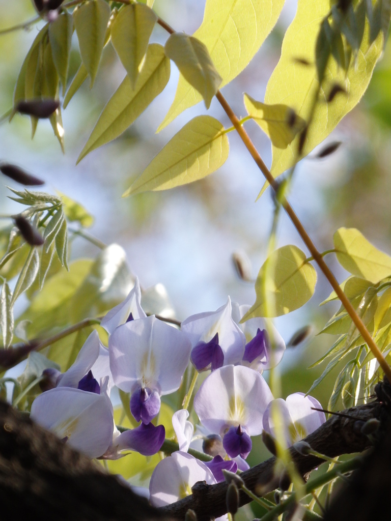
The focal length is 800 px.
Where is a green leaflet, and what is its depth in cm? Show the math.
Pixel: (130, 99)
Endpoints: (78, 162), (166, 57)
Span in the image = √((166 − 78)² + (162 − 57)²) = 137 px
Actual span ≈ 4.1 cm
Distance from the camera = focal length × actual span / span in the image = 800 × 4.1 / 137 = 23.9 cm
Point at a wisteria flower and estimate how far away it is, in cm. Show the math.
Pixel: (148, 363)
Endpoints: (145, 422), (150, 317)
Span in the image = √((150 − 145)² + (422 − 317)²) = 105 px
Actual span ≈ 3.0 cm
Distance from the camera = focal length × actual span / span in the image = 800 × 3.0 / 105 = 22.9 cm
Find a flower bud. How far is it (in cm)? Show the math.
Pixel: (37, 107)
Endpoints: (15, 108), (59, 106)
Span in the image = √((59 − 15)² + (108 − 106)²) = 44 px
Actual span ≈ 1.1 cm
Distance from the camera = focal length × actual span / span in the image = 800 × 1.1 / 44 = 20.0 cm
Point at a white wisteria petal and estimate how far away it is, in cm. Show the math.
Pixel: (76, 418)
Endpoints: (36, 397), (111, 438)
Span in the image = √((111 − 36)² + (438 − 397)²) = 85 px
Actual span ≈ 2.2 cm
Distance from the camera = focal length × actual span / span in the image = 800 × 2.2 / 85 = 20.7 cm
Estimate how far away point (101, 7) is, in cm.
23.7
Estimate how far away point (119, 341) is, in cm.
22.2
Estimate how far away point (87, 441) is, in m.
0.209
